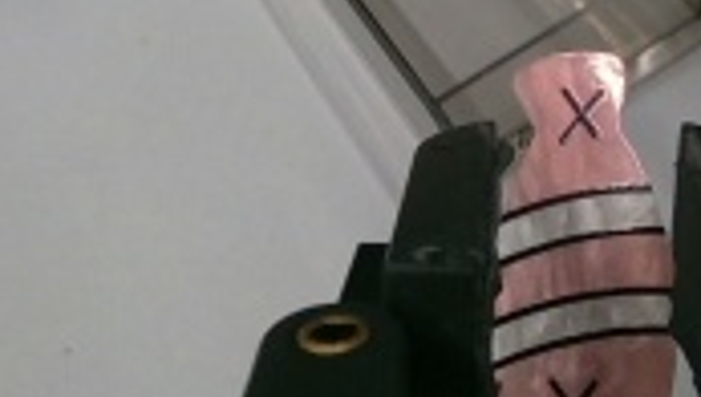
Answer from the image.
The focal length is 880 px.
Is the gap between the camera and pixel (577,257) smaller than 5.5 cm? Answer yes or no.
no
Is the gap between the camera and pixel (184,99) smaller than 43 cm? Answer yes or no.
yes
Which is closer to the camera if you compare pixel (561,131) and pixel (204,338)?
Closer: pixel (561,131)
